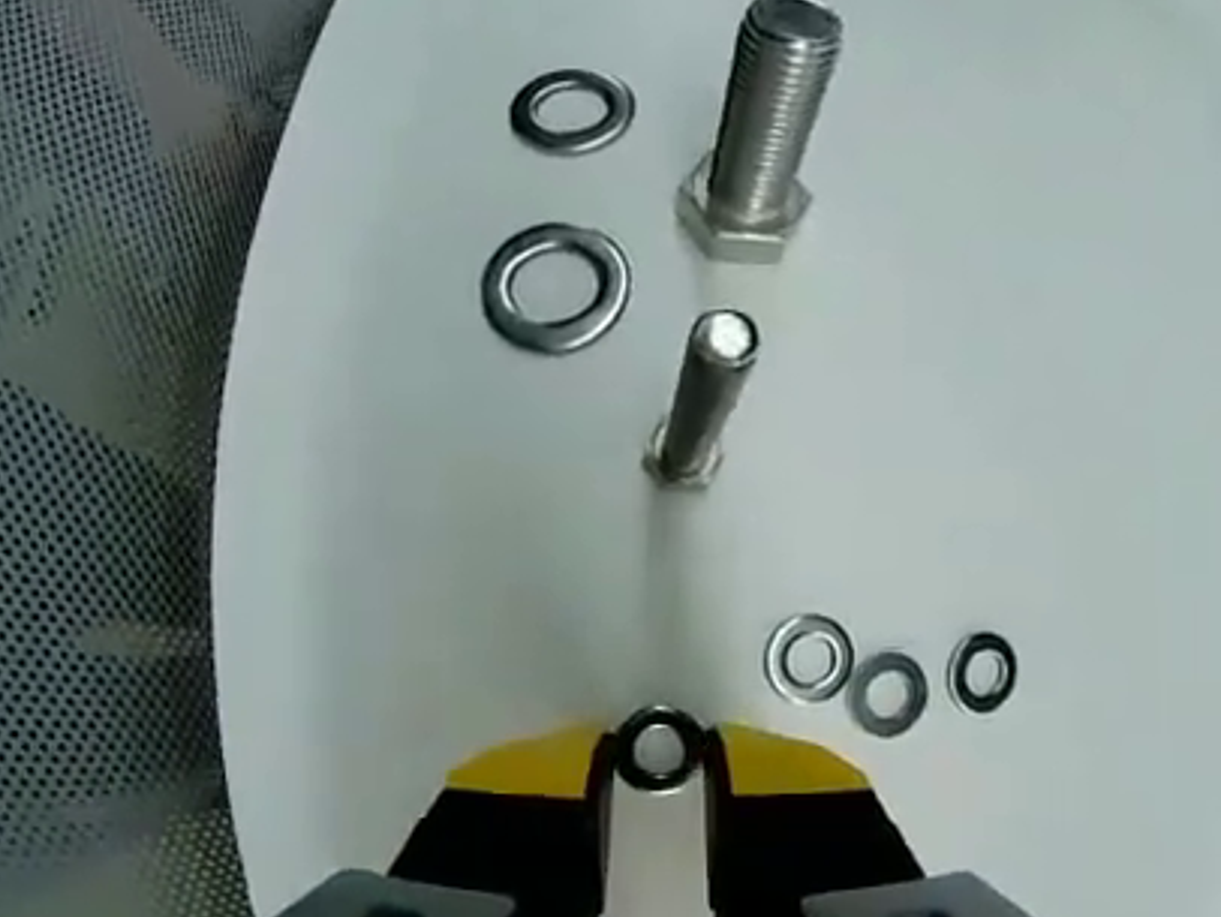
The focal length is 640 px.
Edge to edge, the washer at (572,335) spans 0.036 m.
